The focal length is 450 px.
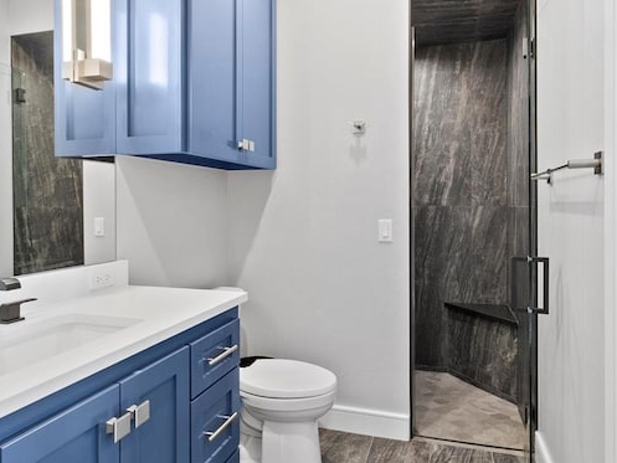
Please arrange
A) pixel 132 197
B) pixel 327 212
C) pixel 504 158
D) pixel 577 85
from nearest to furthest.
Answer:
1. pixel 577 85
2. pixel 132 197
3. pixel 327 212
4. pixel 504 158

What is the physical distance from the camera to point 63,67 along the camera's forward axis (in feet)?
5.46

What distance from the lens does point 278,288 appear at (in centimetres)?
262

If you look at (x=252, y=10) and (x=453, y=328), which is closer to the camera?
(x=252, y=10)

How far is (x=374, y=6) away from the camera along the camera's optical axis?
2347 mm

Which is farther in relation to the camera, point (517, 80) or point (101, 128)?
point (517, 80)

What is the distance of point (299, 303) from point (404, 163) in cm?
97

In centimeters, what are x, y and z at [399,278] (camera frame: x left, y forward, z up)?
(-48, 237, -25)

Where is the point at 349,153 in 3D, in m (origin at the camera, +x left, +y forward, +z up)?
(-0.22, 2.43, 0.42)

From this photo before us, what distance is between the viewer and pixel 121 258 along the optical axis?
6.77ft

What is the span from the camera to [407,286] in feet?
7.76

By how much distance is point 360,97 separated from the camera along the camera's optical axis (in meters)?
2.39

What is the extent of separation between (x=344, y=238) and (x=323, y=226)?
0.14m

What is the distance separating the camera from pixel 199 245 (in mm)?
2477

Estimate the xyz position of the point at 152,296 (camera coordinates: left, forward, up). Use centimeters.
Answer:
(60, 179, -25)

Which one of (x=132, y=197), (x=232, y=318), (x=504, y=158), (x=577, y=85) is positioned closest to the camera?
(x=577, y=85)

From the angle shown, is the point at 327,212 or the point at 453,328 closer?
the point at 327,212

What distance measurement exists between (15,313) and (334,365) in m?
1.57

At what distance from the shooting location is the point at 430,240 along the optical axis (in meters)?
3.41

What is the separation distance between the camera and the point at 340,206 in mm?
2469

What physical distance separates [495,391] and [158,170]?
2.50m

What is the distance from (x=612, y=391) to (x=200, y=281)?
1.94m

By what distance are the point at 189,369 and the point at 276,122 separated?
61.1 inches
